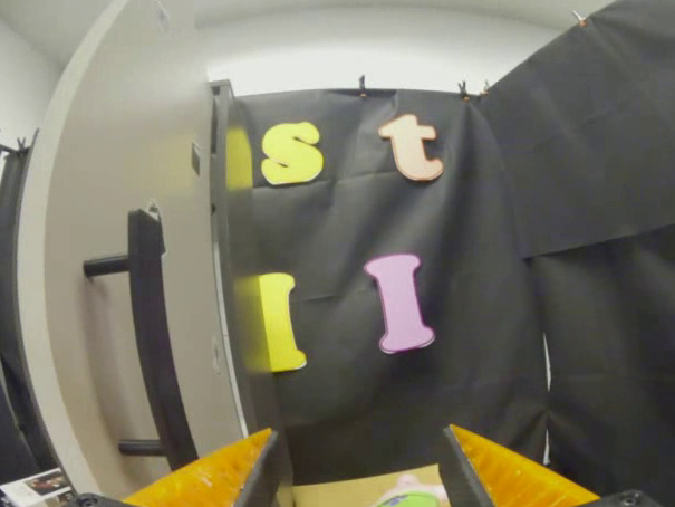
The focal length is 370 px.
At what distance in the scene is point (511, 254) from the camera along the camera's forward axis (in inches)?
37.13

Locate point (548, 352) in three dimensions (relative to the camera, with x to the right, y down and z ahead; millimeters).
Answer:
(598, 303, 852)

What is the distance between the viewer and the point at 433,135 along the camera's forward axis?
41.96 inches

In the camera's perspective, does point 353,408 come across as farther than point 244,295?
Yes

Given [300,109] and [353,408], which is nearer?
[353,408]

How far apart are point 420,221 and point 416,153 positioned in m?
0.255

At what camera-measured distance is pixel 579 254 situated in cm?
74.3

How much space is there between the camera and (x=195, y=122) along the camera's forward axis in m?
0.399

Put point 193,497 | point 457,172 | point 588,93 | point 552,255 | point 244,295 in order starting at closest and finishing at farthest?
point 193,497 → point 244,295 → point 588,93 → point 552,255 → point 457,172

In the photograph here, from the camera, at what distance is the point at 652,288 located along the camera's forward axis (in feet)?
1.773

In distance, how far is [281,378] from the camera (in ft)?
2.962

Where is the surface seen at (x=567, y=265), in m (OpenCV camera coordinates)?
(0.587, 0.018, 0.785)

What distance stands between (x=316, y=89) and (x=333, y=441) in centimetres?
125.6

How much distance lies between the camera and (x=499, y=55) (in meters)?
1.172

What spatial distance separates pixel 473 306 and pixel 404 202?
39.0cm

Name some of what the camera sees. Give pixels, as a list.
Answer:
- door (108,286)

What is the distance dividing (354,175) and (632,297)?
0.830m

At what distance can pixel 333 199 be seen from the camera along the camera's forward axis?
3.429ft
